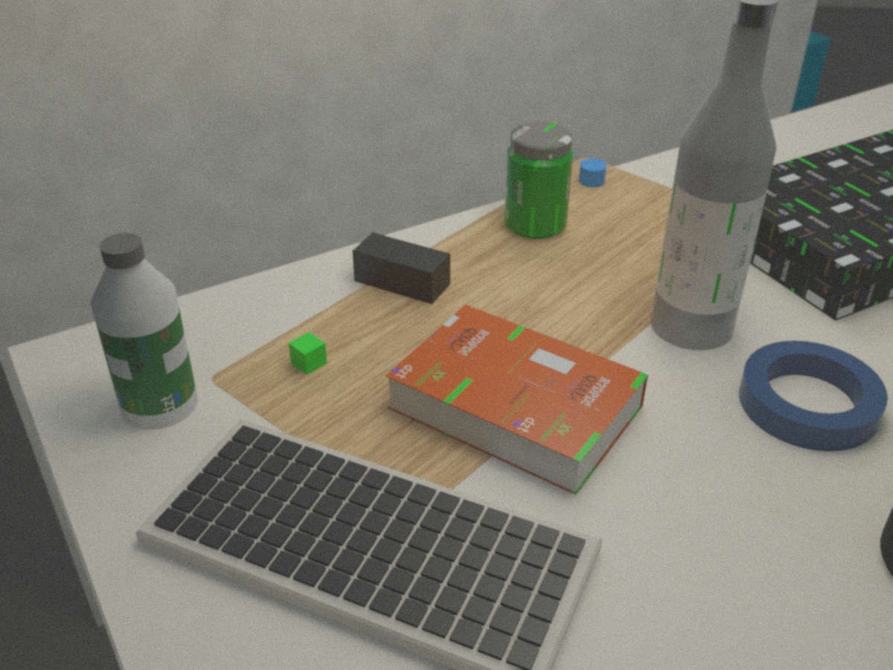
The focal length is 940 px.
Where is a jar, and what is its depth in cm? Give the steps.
Location: (538, 179)
Opposite edges: (532, 238), (543, 121)
Apparent size = sqrt((543 - 532)^2 + (238 - 121)^2) = 118 px
Physical size: about 12.1 cm
Distance = focal length * physical size / apparent size = 940 * 12.1 / 118 = 96.4 cm
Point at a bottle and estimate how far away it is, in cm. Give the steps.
Location: (718, 193)
Opposite edges: (676, 162), (768, 182)
Apparent size = sqrt((768 - 676)^2 + (182 - 162)^2) = 94 px
Physical size: about 7.4 cm
Distance = focal length * physical size / apparent size = 940 * 7.4 / 94 = 74.0 cm
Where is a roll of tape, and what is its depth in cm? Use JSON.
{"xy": [806, 422], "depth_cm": 73.5}
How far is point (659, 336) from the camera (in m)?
0.860
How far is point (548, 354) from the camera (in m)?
0.784
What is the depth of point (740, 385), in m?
0.793
